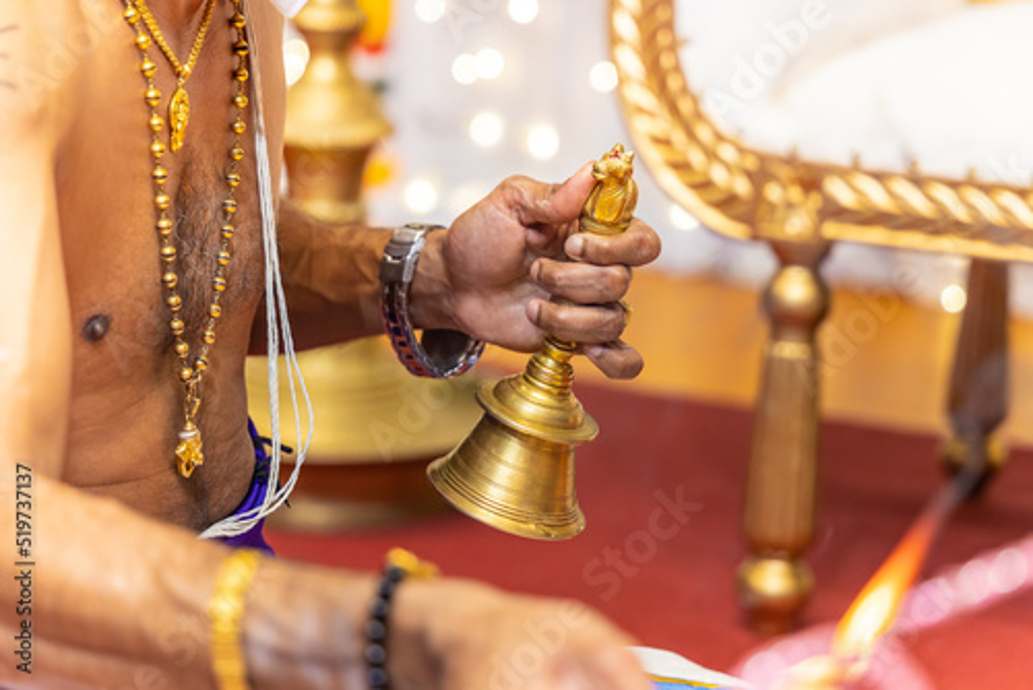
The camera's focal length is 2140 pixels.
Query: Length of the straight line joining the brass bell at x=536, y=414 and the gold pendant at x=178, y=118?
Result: Roughly 0.23 m
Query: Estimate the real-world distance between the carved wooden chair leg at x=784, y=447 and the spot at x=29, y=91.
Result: Roughly 0.84 m
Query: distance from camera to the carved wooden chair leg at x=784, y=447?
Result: Roughly 1.65 m
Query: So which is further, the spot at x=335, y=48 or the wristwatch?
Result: The spot at x=335, y=48
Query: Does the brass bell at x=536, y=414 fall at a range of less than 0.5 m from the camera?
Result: No
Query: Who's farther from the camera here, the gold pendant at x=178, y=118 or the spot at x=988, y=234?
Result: The spot at x=988, y=234
